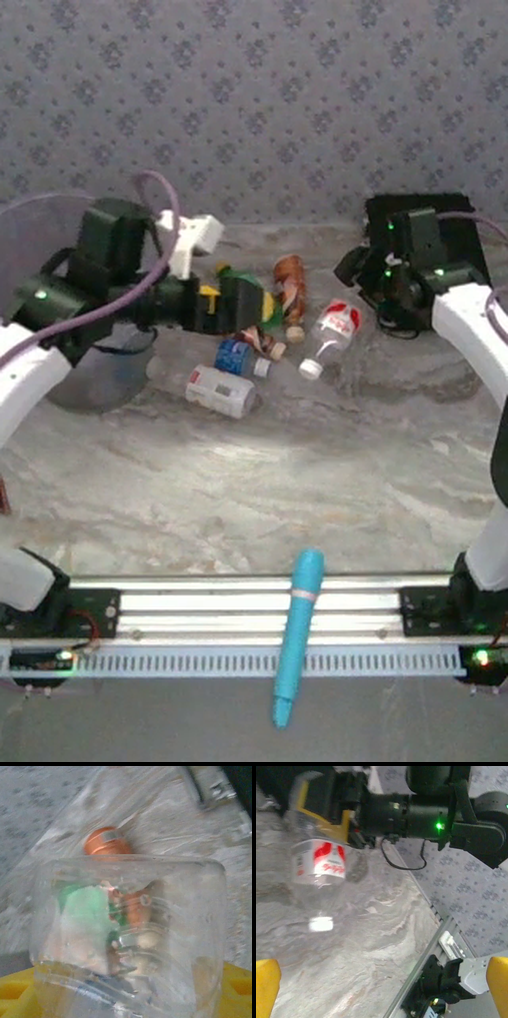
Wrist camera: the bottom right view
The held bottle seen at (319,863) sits 21 cm from the gripper's fingertips.
